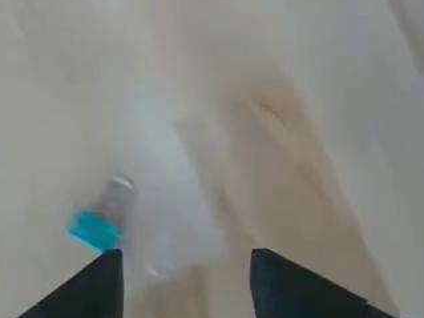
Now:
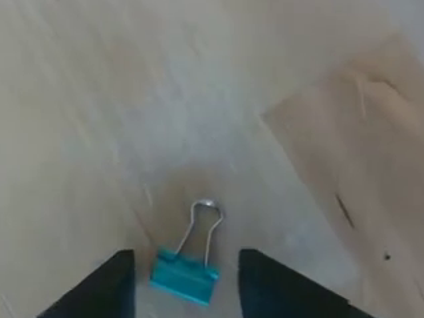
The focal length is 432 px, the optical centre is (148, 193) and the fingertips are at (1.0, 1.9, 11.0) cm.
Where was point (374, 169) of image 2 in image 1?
[252, 176]
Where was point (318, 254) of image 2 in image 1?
[198, 228]
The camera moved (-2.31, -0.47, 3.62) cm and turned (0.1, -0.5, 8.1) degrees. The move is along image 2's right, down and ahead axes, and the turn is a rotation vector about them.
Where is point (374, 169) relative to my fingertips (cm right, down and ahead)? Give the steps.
Same point in image 1: (252, 176)
Lens distortion: small
With the camera's turn undone = (252, 176) rotated by (-0.1, 0.5, -8.1) degrees = (253, 162)
Parallax in x = 253 - 374 = -121 px
Pixels from centre = 253 - 148 = 105 px
Depth = (focal length · move right - pixels from centre · move ahead) / parallax = (432 · (-2.31) - 105 · 3.62) / (-121) = (-997.92 - 380.1) / (-121) = -1378.02 / (-121) = 11.4 cm
Right of the camera = (x - centre x) · depth / focal length = (374 - 148) · 11.4 / 432 = 6.0 cm
Down from the camera = (y - centre y) · depth / focal length = (169 - 193) · 11.4 / 432 = -0.6 cm
From the fingertips = (right, down, depth) - fingertips = (6.0, -0.6, 11.4) - (1.0, 1.9, 11.0) = (5.0, -2.5, 0.4) cm
Is that point where the fingertips would close? no
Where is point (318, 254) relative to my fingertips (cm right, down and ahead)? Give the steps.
Same point in image 1: (198, 228)
Lens distortion: small
With the camera's turn undone = (198, 228) rotated by (-0.1, 0.5, -8.1) degrees = (206, 221)
Parallax in x = 206 - 318 = -112 px
Pixels from centre = 206 - 148 = 58 px
Depth = (focal length · move right - pixels from centre · move ahead) / parallax = (432 · (-2.31) - 58 · 3.62) / (-112) = (-997.92 - 209.96) / (-112) = -1207.88 / (-112) = 10.8 cm
Right of the camera = (x - centre x) · depth / focal length = (318 - 148) · 10.8 / 432 = 4.3 cm
Down from the camera = (y - centre y) · depth / focal length = (254 - 193) · 10.8 / 432 = 1.5 cm
From the fingertips = (right, down, depth) - fingertips = (4.3, 1.5, 10.8) - (1.0, 1.9, 11.0) = (3.3, -0.4, -0.2) cm
Is that point where the fingertips would close? maybe
